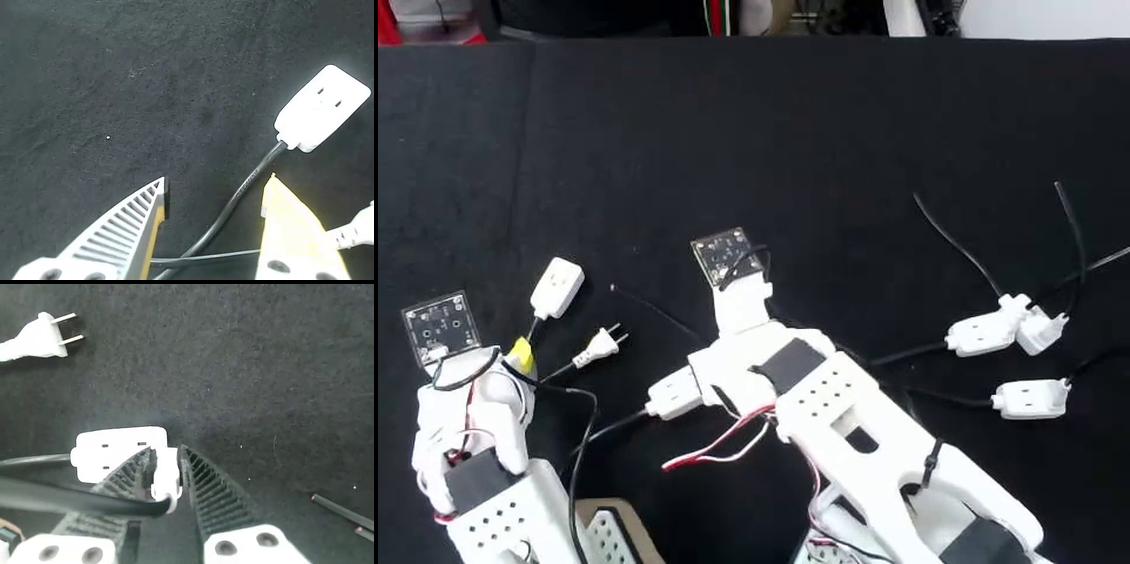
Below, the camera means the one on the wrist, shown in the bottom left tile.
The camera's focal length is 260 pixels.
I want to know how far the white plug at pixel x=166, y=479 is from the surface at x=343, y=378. I get 106 millimetres.
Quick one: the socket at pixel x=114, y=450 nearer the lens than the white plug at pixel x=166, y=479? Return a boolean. False
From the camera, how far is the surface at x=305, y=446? Depth: 146 millimetres.
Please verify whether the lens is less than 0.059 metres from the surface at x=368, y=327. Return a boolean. False
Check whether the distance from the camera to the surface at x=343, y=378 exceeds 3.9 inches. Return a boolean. True
